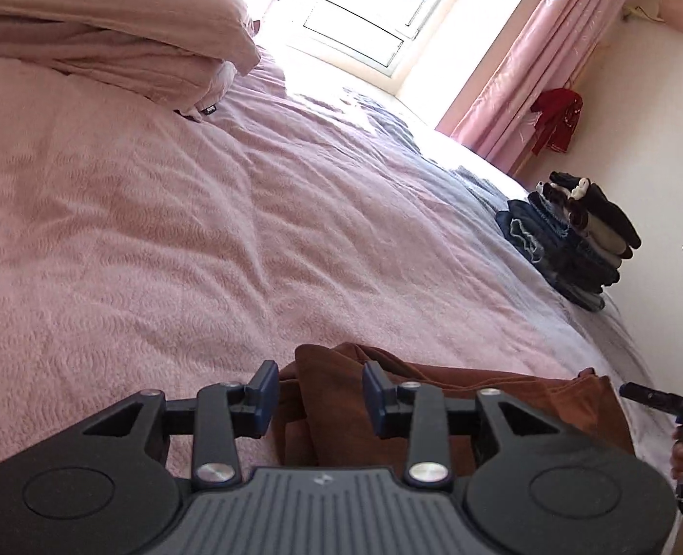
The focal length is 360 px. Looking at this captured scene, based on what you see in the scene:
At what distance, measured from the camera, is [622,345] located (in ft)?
2.293

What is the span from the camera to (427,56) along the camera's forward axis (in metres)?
2.216

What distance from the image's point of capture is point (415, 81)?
2.291 m

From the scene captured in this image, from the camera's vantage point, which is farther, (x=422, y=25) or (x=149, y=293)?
(x=422, y=25)

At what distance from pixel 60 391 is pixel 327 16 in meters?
2.645

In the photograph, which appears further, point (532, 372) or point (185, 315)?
point (532, 372)

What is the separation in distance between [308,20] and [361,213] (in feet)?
7.592

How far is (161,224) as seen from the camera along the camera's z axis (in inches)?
10.18

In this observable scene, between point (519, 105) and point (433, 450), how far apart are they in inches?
87.26

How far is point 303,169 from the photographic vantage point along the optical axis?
44.2 centimetres

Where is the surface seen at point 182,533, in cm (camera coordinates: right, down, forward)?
(-2.4, 4.0, 4.2)

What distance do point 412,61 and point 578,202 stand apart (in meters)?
2.232

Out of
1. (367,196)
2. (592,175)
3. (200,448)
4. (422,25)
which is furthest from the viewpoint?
(422,25)

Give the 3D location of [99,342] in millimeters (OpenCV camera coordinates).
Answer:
(-119, 32, 150)

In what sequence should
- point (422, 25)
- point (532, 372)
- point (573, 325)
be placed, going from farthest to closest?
point (422, 25) > point (573, 325) > point (532, 372)

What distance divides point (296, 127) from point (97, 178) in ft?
1.263

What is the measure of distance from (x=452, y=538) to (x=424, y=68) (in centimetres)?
269.5

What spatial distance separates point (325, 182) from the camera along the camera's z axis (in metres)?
0.438

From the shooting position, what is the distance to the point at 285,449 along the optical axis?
0.172 meters

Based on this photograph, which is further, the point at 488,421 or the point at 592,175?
the point at 592,175

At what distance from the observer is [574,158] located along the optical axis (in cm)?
193.1

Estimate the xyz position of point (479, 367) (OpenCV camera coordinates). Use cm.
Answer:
(13.3, 8.5, 32.6)

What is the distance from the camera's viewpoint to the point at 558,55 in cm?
154.1
